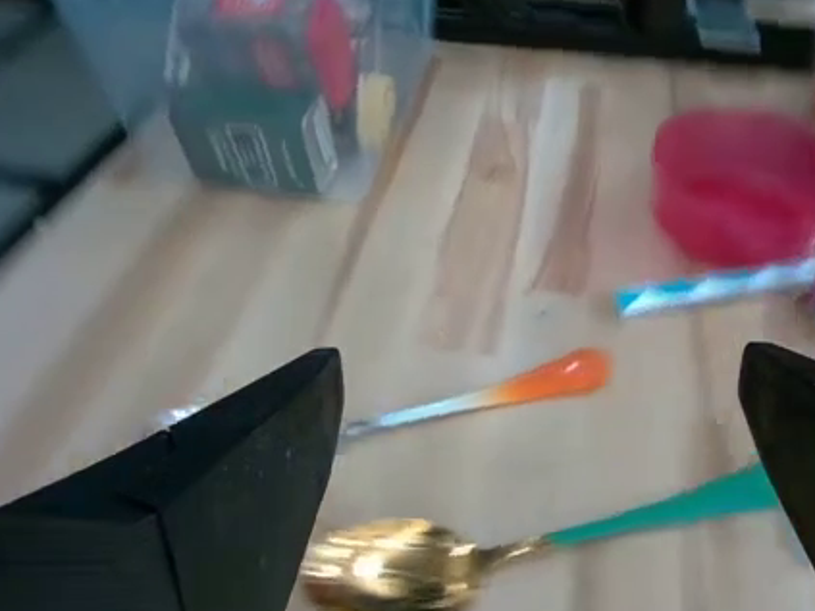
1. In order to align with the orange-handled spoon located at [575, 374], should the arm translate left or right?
right
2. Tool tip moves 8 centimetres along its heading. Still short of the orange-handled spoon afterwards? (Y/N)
Y
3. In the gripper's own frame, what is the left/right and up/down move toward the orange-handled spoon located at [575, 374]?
2.5 centimetres to the right / 9.6 centimetres down
